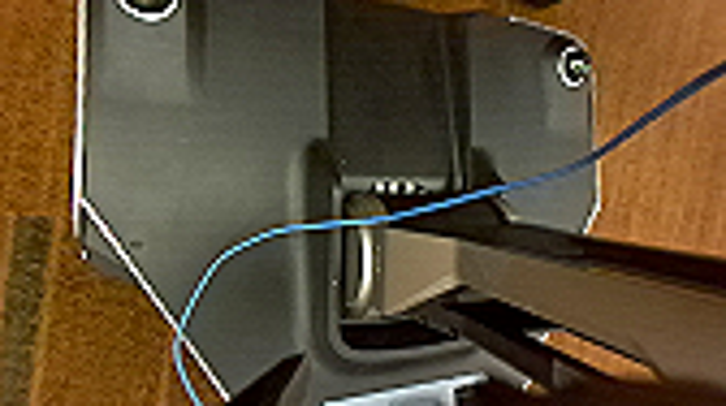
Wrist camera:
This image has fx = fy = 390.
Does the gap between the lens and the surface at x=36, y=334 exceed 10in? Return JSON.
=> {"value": true}
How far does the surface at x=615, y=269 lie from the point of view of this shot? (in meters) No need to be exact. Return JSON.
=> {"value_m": 0.17}
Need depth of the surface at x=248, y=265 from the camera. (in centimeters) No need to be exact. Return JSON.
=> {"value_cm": 38}
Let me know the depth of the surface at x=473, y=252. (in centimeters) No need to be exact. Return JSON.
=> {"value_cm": 25}
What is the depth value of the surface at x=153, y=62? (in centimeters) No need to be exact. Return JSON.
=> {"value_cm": 37}
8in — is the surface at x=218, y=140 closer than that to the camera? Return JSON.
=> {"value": false}
